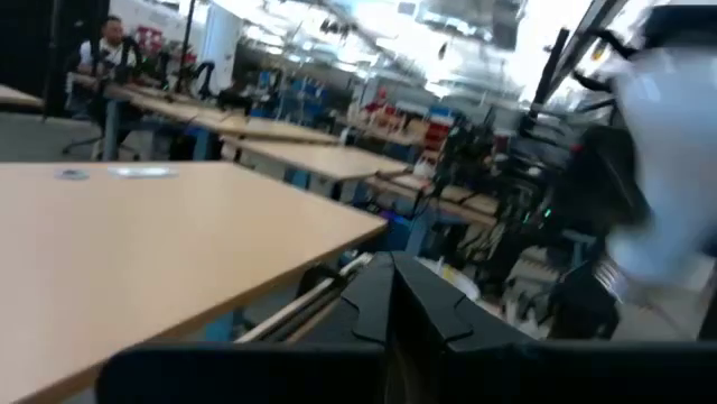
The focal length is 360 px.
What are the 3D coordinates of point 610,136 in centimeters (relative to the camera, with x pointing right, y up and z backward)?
(15.3, 4.2, -22.1)

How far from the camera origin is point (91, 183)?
83.9 centimetres

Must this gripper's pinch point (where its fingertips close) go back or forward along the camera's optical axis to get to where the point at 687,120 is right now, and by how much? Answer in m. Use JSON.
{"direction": "forward", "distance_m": 0.101}

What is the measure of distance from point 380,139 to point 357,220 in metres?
3.584

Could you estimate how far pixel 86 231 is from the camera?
620 mm

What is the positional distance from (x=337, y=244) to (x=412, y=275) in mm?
812

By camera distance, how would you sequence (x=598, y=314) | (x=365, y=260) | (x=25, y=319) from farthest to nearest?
(x=365, y=260), (x=598, y=314), (x=25, y=319)

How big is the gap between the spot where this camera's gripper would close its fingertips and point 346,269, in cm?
58.1

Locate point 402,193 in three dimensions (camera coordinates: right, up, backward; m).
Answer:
(0.233, 0.062, -2.018)

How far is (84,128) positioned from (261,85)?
169.7cm

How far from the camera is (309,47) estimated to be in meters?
5.019

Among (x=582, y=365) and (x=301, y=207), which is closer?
(x=582, y=365)

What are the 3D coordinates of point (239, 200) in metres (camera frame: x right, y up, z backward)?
(-0.342, 0.012, -1.021)

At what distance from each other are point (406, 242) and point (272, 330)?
170.6cm

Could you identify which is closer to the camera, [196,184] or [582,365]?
[582,365]

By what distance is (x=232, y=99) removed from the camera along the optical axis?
3596 mm

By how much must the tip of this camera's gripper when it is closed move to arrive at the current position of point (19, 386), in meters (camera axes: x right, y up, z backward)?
(-0.318, -0.145, -0.216)

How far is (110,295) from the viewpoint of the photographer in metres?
0.474

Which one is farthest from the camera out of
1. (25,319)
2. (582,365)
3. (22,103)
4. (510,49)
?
(510,49)

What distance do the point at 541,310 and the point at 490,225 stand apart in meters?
1.263

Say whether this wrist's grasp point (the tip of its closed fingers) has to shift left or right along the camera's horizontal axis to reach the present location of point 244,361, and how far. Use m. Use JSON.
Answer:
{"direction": "left", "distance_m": 0.021}

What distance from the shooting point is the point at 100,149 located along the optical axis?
9.474 feet

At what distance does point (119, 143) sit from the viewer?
2.940 meters

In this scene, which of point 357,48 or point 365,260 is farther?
point 357,48

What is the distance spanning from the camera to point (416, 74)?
16.265 ft

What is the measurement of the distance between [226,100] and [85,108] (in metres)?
1.148

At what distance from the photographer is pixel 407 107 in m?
5.050
